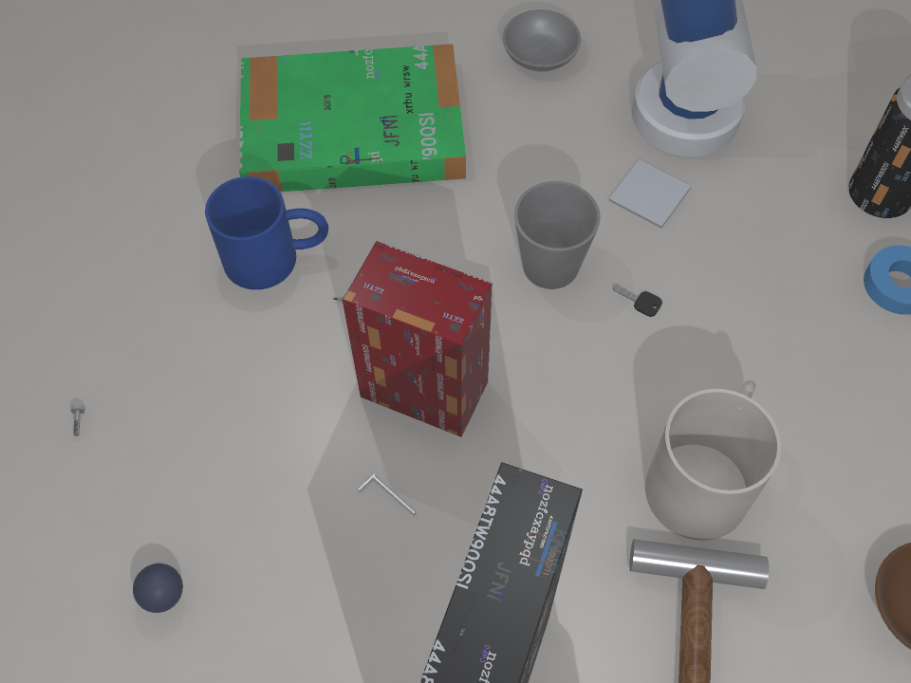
[INFO] range to the box at (419, 337): 83 cm
[INFO] measured distance the box at (419, 337) to the hammer at (697, 592): 31 cm
[INFO] range the mug at (250, 217) to the book at (351, 118): 15 cm
[INFO] the hammer at (697, 592) depth estimate: 87 cm
[INFO] the mug at (250, 217) observed depth: 106 cm
